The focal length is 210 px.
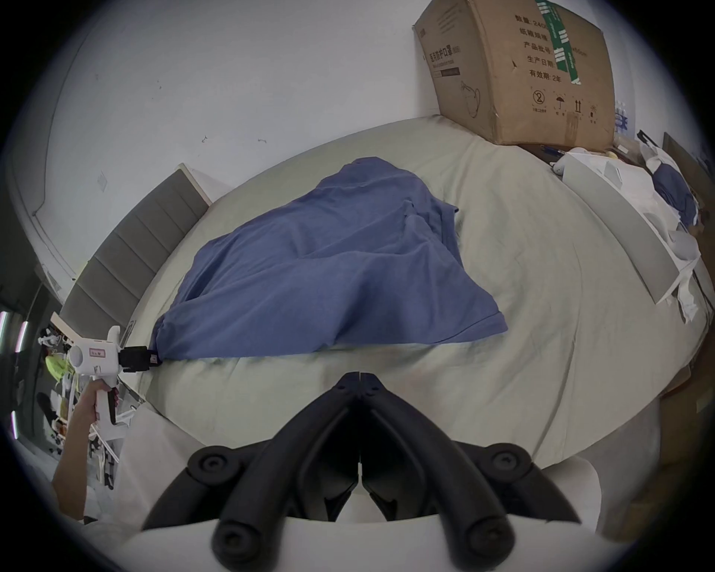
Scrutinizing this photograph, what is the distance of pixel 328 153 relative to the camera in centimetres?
72.2

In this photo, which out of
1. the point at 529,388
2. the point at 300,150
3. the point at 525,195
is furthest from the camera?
the point at 300,150

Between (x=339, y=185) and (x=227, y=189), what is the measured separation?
1192 mm

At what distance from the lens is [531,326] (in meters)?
0.148

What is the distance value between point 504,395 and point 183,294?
0.628 meters

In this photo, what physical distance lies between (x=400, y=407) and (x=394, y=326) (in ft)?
0.378

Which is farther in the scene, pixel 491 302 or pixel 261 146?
pixel 261 146

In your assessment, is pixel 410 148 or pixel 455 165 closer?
pixel 455 165

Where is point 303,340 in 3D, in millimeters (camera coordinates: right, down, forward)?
(-55, 55, 207)

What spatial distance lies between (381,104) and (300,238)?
93.2 centimetres

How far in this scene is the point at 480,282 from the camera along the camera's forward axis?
195 mm

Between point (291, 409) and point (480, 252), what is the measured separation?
0.861 ft

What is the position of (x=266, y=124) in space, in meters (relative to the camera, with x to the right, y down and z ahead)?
(-0.481, -0.862, 0.844)

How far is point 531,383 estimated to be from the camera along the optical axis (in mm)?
122

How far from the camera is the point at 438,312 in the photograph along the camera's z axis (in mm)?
181

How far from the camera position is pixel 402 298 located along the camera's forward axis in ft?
0.614

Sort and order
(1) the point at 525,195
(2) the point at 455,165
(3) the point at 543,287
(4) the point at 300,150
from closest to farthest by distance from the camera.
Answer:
1. (3) the point at 543,287
2. (1) the point at 525,195
3. (2) the point at 455,165
4. (4) the point at 300,150

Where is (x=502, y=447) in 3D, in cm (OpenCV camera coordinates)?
(5.1, 5.6, 4.8)

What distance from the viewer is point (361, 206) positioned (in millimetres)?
344

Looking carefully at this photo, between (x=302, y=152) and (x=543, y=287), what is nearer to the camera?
(x=543, y=287)

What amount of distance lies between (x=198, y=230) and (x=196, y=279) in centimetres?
60.3

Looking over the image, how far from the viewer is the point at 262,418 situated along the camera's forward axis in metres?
0.179

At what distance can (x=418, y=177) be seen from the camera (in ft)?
1.114
